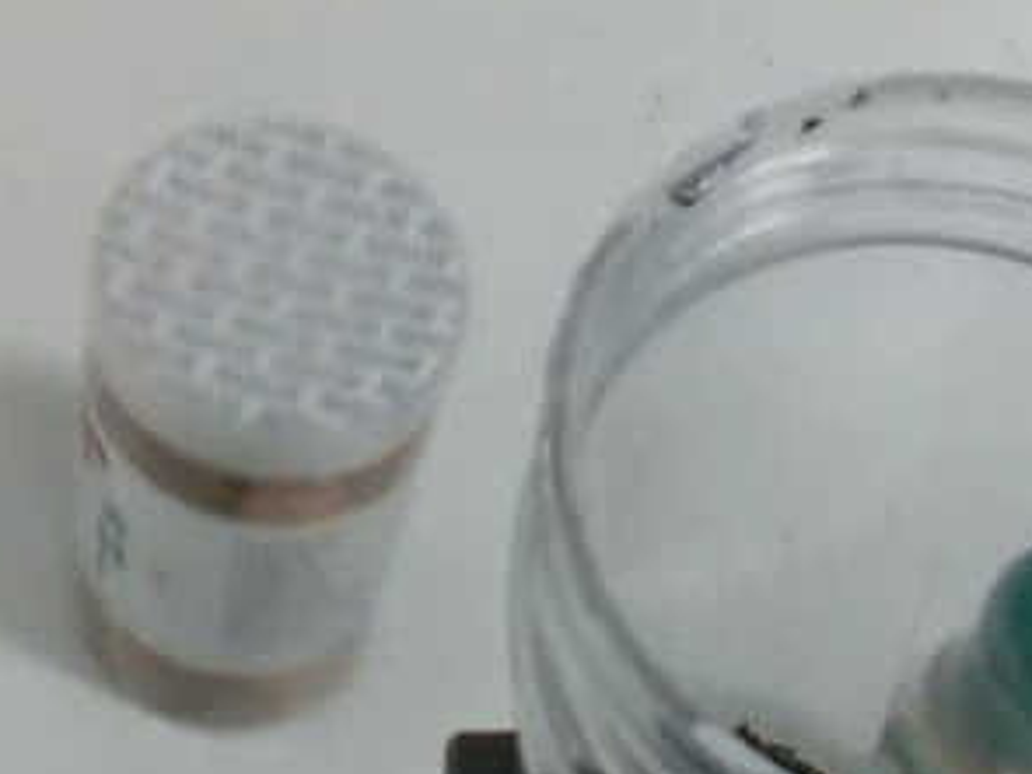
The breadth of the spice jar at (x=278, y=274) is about 60 millimetres.
